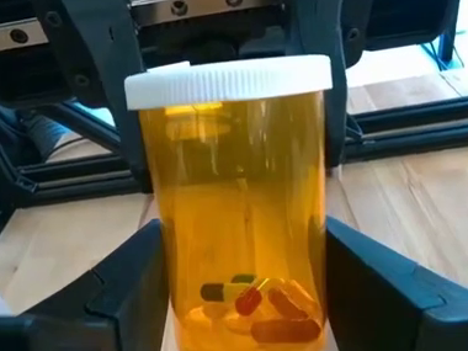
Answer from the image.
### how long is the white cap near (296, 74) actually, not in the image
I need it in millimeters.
44 millimetres

